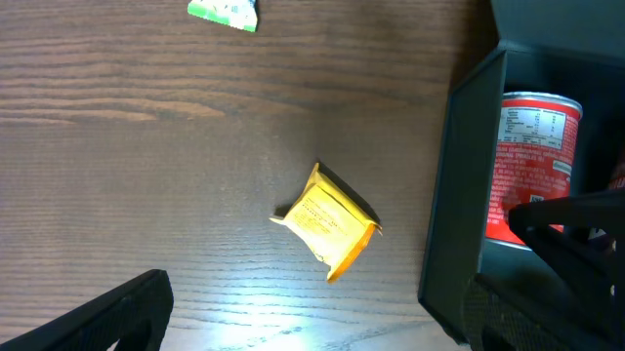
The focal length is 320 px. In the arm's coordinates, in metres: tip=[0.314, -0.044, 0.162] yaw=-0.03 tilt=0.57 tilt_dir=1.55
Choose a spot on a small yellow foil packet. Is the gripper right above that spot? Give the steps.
Small yellow foil packet: at (326, 219)
Spot straight below the gripper: (314, 241)
Gap right in the picture ≈ 0.008 m
Gap up in the picture ≈ 0.017 m
Picture right, in the arm's axes = (cos(yaw), sin(yaw)) = (cos(-0.03), sin(-0.03)) = (1.000, -0.030)
Picture up, in the arm's axes = (-sin(yaw), cos(yaw)) = (0.030, 1.000)
Move = gap right · picture right + gap up · picture up = 0.008 · (1.000, -0.030) + 0.017 · (0.030, 1.000) = (0.009, 0.017) m
New position = tip + move = (0.314, -0.044) + (0.009, 0.017) = (0.323, -0.027) m
Length of the move = √(0.009² + 0.017²) = 0.019 m
Lined up (within 0.02 m)? 0.019 < 0.02, so yes
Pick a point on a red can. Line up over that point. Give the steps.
Red can: at (541, 116)
Spot straight below the gripper: (314, 241)
Gap right in the picture ≈ 0.147 m
Gap up in the picture ≈ 0.085 m
Picture right, in the arm's axes = (cos(yaw), sin(yaw)) = (cos(-0.03), sin(-0.03)) = (1.000, -0.030)
Picture up, in the arm's axes = (-sin(yaw), cos(yaw)) = (0.030, 1.000)
Move = gap right · picture right + gap up · picture up = 0.147 · (1.000, -0.030) + 0.085 · (0.030, 1.000) = (0.150, 0.081) m
New position = tip + move = (0.314, -0.044) + (0.150, 0.081) = (0.464, 0.037) m
Length of the move = √(0.150² + 0.081²) = 0.170 m
Lined up already (within 0.02 m)? 0.170 ≥ 0.02, so no
